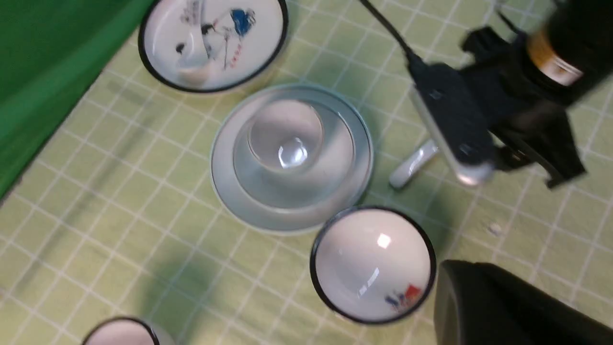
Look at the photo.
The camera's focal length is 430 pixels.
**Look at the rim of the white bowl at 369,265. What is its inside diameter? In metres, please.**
0.10

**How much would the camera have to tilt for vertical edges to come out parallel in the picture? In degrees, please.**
70

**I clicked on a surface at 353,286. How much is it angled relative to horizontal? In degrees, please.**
39

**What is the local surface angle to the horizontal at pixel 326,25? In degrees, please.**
0

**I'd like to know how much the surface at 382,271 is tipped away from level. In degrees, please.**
5

